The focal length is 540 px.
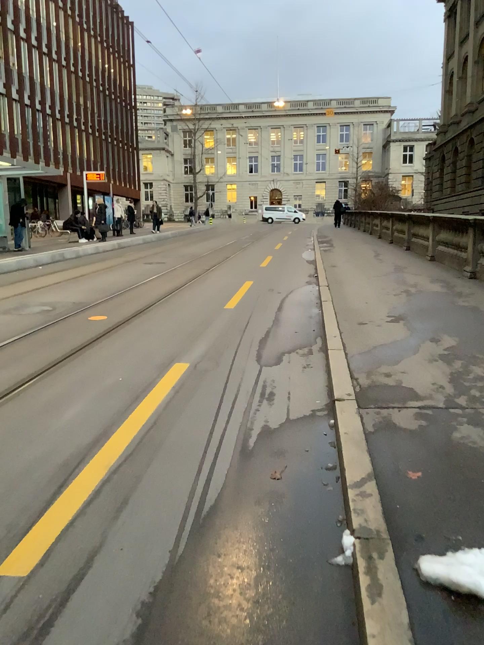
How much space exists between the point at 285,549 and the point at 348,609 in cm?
41

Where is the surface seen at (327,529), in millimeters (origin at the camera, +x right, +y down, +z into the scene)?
(399, 983, 2467)

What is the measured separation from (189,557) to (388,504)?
3.13 feet

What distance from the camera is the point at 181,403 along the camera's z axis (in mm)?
4113

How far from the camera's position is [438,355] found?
15.6 ft

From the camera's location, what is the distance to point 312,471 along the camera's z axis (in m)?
3.02

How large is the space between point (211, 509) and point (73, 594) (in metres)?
0.78

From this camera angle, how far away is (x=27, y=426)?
379 centimetres

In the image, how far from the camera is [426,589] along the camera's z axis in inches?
77.0

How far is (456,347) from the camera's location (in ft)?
16.2

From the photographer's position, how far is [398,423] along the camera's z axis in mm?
3422

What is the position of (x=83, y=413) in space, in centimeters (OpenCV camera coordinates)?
(-117, 72, 397)

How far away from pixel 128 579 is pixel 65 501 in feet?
2.43

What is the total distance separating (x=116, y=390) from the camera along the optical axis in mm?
4457

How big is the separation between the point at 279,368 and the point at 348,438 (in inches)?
64.5

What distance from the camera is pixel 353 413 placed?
3662 millimetres

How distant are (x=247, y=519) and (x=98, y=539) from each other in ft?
2.27

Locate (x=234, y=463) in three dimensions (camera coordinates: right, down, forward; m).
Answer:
(-0.04, 0.87, 3.14)
